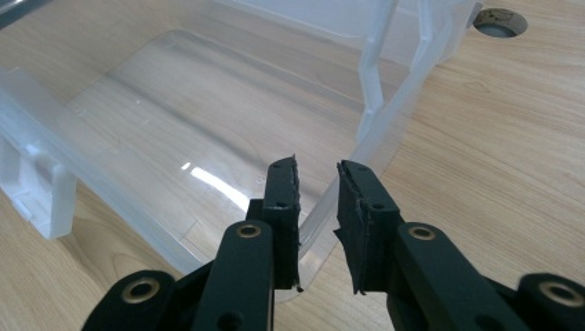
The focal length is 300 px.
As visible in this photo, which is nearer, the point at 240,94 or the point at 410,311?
the point at 410,311

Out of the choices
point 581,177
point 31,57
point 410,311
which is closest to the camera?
point 410,311

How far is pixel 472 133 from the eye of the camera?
237 mm

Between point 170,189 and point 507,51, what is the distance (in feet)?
1.081

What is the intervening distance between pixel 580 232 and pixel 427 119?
0.402 feet

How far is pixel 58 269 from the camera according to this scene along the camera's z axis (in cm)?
21.2

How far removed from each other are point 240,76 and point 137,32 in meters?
0.170

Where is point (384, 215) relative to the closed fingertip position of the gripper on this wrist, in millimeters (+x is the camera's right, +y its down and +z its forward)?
(14, 6, -38)

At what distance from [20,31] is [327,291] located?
0.510m

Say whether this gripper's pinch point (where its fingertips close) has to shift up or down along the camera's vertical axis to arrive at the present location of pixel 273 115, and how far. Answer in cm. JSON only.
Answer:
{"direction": "up", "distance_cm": 5.1}

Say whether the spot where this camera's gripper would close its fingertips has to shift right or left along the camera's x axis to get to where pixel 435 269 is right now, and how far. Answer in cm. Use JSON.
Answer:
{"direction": "right", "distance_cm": 1.9}

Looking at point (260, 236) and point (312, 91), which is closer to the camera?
point (260, 236)

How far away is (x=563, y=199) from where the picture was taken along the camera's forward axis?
7.92 inches

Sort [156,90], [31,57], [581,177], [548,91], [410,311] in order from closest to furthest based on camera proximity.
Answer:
[410,311] < [581,177] < [548,91] < [156,90] < [31,57]

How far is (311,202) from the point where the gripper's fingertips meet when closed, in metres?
0.109

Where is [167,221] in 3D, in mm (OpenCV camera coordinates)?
(-93, 42, 224)

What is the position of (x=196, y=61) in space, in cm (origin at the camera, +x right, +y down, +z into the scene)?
(-10.3, -11.2, 32.2)

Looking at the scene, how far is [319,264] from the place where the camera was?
196 mm

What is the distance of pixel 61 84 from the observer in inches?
12.91

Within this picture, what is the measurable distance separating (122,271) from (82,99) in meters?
0.202

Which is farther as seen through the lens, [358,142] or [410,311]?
[358,142]

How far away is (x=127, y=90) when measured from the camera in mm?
309

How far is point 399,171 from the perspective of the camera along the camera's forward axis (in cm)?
22.6

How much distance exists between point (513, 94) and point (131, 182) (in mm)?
330

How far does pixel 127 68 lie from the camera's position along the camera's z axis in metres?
0.330

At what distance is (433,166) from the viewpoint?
0.739 ft

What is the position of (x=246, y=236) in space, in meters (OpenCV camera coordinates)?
(-0.011, 0.017, 0.070)
